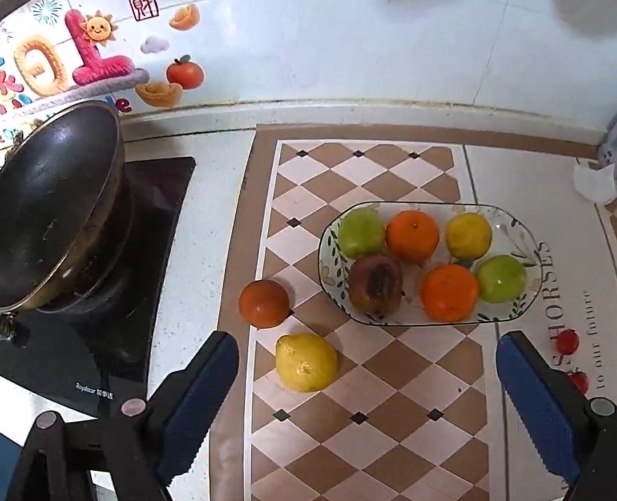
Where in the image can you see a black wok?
[49,213]

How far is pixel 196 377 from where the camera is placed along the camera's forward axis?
0.300ft

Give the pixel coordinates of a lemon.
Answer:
(305, 361)

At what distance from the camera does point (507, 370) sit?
0.094 m

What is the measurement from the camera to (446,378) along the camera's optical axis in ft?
1.136

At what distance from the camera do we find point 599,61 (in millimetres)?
323

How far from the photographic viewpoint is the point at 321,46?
0.407 meters

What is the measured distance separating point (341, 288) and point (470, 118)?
13.42 inches

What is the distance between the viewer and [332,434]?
335mm

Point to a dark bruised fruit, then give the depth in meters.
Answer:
(375, 281), 0.337 meters

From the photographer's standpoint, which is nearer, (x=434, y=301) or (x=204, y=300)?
(x=434, y=301)

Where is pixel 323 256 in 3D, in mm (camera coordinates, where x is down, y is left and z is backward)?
(7, -17, -398)

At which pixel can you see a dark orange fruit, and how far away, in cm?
[263, 302], 35.6 cm

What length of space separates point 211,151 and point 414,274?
0.359 metres

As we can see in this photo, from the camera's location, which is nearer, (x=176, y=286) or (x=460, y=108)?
(x=176, y=286)

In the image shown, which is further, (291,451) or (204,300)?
(204,300)

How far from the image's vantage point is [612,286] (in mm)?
356

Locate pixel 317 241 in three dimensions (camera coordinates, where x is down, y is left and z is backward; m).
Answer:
(-0.011, -0.011, -0.436)

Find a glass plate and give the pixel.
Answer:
(528, 241)

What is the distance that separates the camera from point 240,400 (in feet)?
1.181

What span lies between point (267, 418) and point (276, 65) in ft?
1.476

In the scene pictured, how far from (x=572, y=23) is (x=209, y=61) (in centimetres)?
51.1
